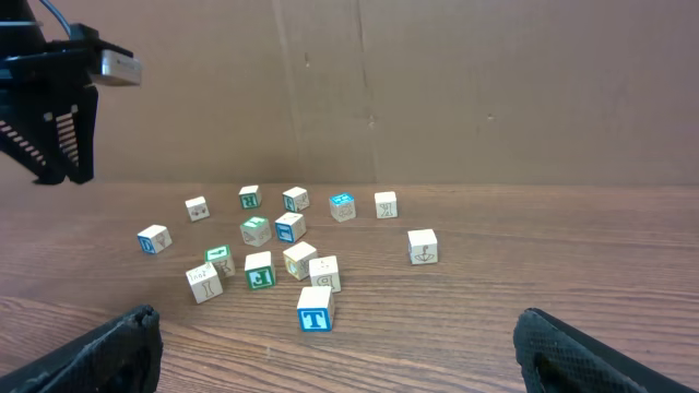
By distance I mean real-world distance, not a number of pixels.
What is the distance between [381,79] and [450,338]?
0.403 meters

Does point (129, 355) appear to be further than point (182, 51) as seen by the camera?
No

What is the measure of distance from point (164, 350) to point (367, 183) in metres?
0.414

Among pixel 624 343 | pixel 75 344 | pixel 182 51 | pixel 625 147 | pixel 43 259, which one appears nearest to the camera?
pixel 75 344

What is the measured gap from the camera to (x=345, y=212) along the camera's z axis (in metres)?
0.530

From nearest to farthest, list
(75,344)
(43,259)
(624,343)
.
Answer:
(75,344) → (624,343) → (43,259)

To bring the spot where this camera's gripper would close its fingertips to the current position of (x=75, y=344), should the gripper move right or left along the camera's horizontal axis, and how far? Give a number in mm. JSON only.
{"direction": "left", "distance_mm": 53}

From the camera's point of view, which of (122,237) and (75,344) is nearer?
(75,344)

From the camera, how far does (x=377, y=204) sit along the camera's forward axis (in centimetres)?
51.5

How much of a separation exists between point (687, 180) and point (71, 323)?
2.662ft

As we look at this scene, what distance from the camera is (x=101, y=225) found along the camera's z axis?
0.624 meters

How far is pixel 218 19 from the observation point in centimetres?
60.8

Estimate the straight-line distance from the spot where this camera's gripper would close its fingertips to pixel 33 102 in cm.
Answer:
27.7

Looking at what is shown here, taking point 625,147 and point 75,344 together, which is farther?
point 625,147

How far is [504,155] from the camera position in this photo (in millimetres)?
557

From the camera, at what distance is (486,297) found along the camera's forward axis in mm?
354

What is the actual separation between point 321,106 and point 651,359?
527 mm

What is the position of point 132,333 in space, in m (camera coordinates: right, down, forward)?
(-0.050, 0.032, 0.082)

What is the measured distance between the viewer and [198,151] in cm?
75.9

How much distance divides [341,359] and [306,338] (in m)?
0.043

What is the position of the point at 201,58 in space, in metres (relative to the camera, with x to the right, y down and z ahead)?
(-0.268, -0.254, 0.653)

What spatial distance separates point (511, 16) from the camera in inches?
18.72

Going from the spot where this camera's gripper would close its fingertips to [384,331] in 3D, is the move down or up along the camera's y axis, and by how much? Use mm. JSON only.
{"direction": "down", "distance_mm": 93}

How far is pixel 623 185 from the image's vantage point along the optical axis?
0.521 m

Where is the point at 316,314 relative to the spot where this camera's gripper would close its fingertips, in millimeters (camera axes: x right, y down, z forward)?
(-28, 78, 238)

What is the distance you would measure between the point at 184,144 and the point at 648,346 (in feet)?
2.616

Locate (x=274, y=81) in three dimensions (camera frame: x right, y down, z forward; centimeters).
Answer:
(-12.7, -20.1, 62.6)
